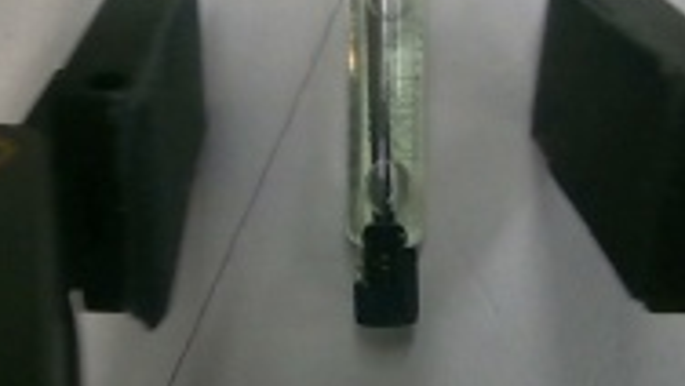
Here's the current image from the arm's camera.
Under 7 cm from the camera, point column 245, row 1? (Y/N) N.
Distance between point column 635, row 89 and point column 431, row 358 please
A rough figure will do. 5 cm.
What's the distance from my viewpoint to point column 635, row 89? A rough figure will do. 8 cm.
